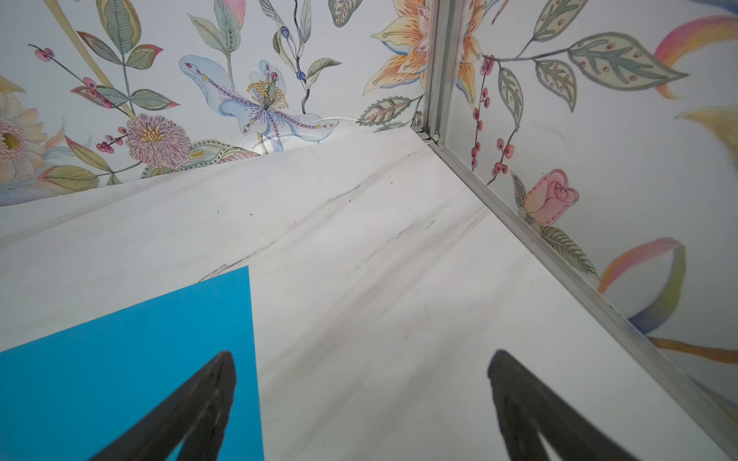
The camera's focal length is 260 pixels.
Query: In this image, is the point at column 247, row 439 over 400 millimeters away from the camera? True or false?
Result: false
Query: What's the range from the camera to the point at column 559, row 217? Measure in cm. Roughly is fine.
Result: 28 centimeters
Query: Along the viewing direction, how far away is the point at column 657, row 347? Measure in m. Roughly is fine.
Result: 0.22 meters
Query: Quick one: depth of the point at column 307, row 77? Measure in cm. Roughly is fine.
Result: 42 centimeters
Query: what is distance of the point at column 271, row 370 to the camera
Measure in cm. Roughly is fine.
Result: 18 centimeters
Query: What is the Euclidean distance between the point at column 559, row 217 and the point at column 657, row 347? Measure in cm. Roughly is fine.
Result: 13 centimeters
